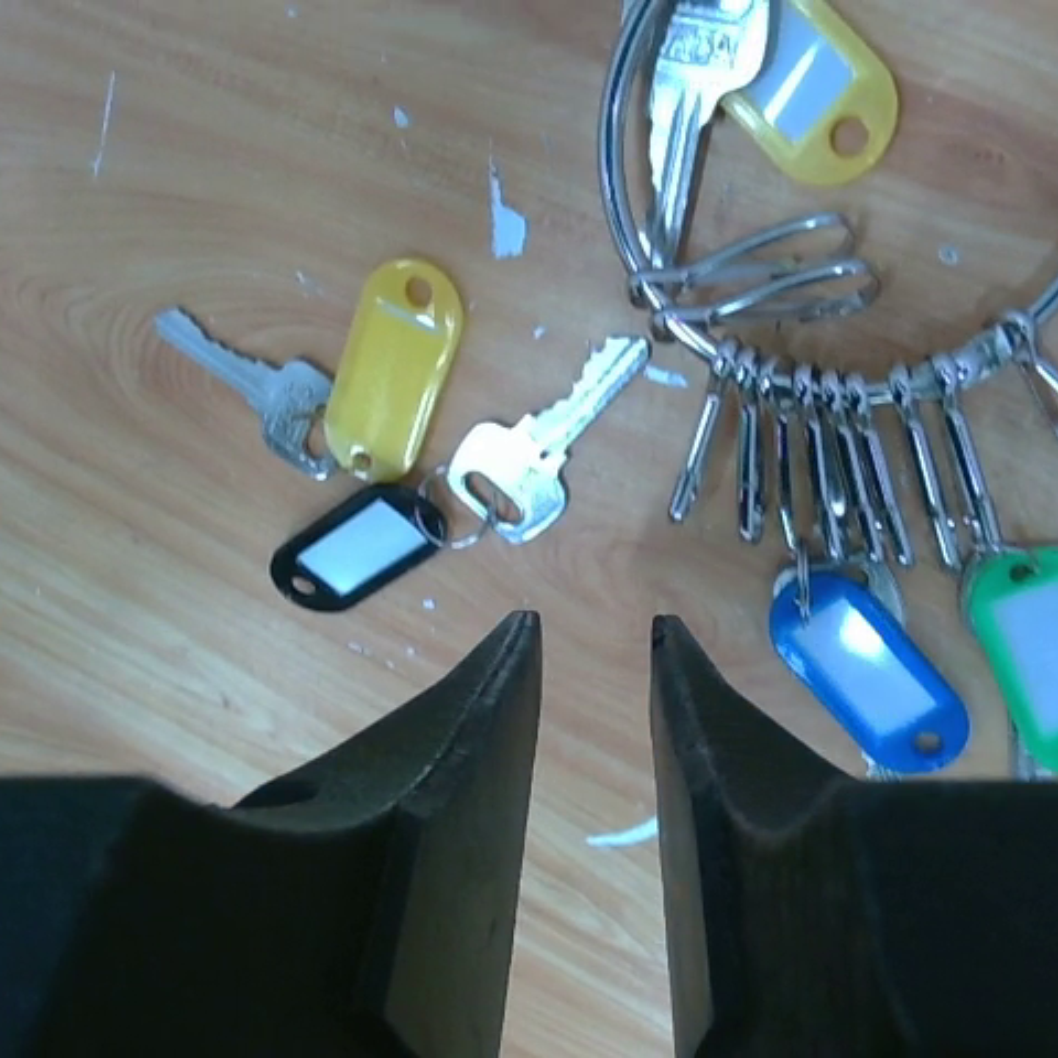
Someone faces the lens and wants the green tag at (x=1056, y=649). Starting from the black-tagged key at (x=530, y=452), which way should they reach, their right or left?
left
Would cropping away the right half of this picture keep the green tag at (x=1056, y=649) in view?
no
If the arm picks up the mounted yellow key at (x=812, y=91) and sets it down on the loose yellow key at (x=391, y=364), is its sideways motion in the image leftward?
yes
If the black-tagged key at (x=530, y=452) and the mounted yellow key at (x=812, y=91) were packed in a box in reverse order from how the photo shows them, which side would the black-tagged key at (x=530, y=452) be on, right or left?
right
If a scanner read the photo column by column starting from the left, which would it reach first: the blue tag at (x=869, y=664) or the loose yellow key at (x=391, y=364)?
the loose yellow key
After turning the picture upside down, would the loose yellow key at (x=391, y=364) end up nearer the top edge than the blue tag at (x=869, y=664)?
no
